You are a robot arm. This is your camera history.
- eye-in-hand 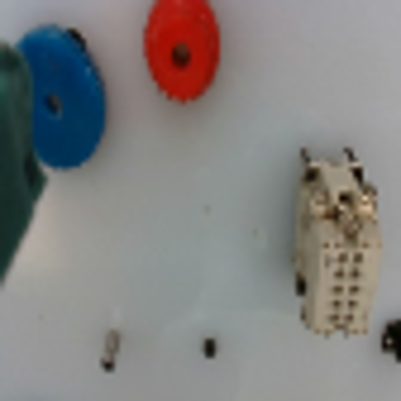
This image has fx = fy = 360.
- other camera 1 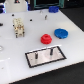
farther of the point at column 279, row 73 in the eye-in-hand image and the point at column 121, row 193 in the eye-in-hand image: The point at column 121, row 193 in the eye-in-hand image.
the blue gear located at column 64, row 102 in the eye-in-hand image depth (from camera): 0.255 m.
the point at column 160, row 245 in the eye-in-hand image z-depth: 0.296 m.
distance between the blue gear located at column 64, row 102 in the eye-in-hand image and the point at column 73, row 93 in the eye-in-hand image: 0.011 m.
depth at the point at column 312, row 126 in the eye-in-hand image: 0.257 m.
